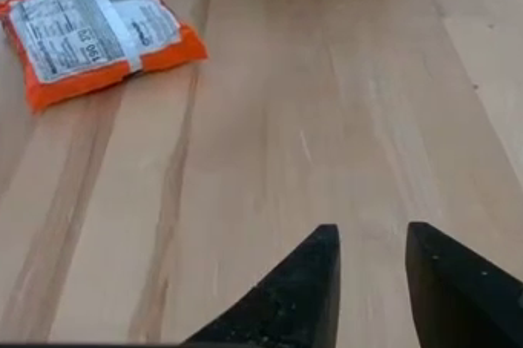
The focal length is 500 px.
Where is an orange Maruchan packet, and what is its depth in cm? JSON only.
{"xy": [94, 29], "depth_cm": 31.4}
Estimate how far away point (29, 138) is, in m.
0.287
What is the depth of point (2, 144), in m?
0.284
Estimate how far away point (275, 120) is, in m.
0.304
